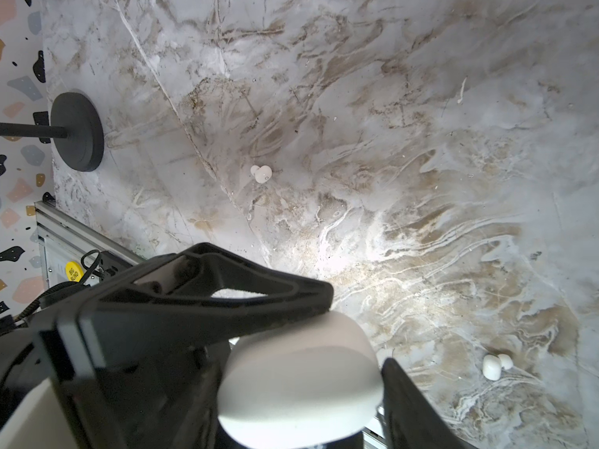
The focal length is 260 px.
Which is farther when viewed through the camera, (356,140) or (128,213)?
(128,213)

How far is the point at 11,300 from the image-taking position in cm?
56.6

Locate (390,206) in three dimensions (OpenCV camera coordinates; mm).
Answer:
(91, -16, 261)

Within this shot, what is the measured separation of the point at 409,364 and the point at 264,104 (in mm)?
314

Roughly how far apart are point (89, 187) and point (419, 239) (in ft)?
1.744

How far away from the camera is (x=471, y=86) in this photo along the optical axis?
0.215m

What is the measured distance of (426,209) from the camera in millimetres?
248

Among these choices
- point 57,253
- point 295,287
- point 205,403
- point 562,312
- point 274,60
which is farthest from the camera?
point 57,253

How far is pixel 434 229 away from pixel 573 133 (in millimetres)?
117

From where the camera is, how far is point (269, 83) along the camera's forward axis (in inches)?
11.26

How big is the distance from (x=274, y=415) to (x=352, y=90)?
0.253 m

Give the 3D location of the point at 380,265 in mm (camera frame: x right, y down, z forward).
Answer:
(86, 41, 278)

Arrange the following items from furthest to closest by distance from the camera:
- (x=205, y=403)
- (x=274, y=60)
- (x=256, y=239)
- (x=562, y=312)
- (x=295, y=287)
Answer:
(x=256, y=239) > (x=274, y=60) > (x=562, y=312) > (x=295, y=287) > (x=205, y=403)

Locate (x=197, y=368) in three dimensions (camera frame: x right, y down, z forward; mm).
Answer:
(-45, 59, 115)

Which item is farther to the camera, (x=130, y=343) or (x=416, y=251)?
(x=416, y=251)

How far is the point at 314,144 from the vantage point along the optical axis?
0.279m

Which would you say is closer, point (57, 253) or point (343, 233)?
point (343, 233)

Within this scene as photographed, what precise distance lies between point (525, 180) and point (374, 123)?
13.4 centimetres

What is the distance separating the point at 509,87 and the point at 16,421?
1.063 ft

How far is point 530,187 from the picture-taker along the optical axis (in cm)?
21.3

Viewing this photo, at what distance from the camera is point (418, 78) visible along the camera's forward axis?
9.02 inches

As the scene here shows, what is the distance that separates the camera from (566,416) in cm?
23.6

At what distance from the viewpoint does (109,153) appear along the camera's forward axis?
1.375ft
